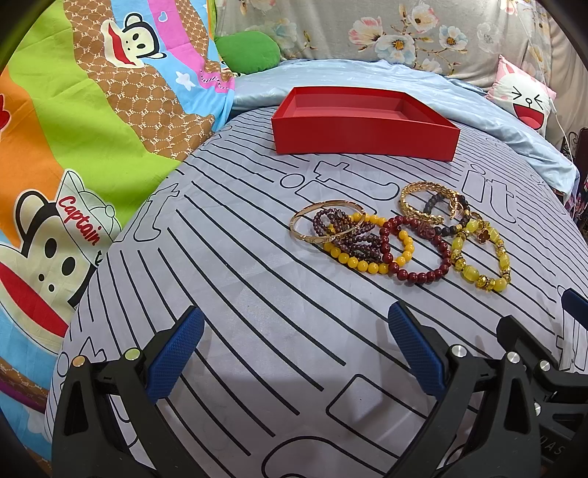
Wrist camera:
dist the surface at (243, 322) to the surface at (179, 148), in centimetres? 32.5 centimeters.
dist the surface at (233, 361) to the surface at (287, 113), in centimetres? 35.2 centimeters.
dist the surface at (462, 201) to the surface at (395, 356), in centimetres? 17.4 centimeters.
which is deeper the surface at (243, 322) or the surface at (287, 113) The surface at (287, 113).
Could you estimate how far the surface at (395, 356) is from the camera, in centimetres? 10.6 centimeters.
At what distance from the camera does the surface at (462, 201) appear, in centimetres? 18.3 centimeters.
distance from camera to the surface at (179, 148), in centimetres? 32.6 centimeters.
